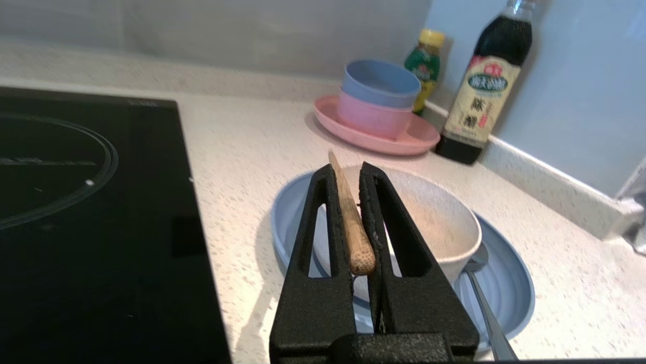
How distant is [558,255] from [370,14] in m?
0.478

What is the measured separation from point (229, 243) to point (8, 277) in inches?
4.91

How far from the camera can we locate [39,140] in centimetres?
31.6

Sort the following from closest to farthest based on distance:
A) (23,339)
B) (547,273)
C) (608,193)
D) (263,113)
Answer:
(23,339), (547,273), (608,193), (263,113)

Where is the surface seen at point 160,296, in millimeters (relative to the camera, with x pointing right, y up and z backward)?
(-95, -66, -193)

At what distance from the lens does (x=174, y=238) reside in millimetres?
237

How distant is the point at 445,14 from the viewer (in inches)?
23.53

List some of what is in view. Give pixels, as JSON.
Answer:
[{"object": "chopstick", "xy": [349, 223]}]

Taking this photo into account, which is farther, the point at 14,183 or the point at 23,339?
the point at 14,183

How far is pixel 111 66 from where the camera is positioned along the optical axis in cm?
48.5

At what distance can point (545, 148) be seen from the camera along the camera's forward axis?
0.465 meters

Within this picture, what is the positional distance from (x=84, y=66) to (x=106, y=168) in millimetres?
270

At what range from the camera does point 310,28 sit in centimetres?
57.2

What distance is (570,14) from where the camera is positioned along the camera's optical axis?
42.3 centimetres

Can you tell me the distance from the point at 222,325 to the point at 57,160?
0.232 metres

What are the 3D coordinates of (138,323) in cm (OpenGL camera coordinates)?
(-9.8, -7.5, -17.6)

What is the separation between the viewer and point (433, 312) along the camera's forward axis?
0.252ft
